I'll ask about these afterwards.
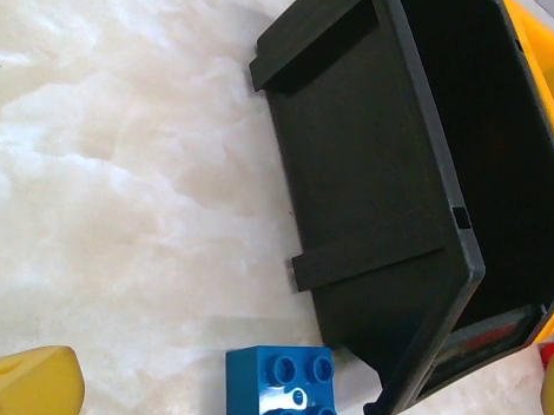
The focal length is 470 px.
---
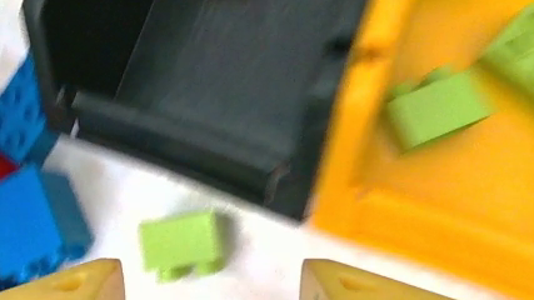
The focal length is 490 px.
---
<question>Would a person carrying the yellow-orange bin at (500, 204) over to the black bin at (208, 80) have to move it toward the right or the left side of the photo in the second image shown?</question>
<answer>left</answer>
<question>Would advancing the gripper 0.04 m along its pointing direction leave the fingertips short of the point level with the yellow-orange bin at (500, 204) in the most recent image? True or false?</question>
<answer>True</answer>
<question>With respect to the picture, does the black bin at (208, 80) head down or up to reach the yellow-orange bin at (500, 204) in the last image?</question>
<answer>down</answer>
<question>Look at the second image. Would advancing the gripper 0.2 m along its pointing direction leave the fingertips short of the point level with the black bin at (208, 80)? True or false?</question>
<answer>False</answer>
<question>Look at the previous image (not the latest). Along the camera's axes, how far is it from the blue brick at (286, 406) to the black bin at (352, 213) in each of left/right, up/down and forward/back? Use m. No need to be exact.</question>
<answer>right: 0.02, then up: 0.06, then forward: 0.03</answer>
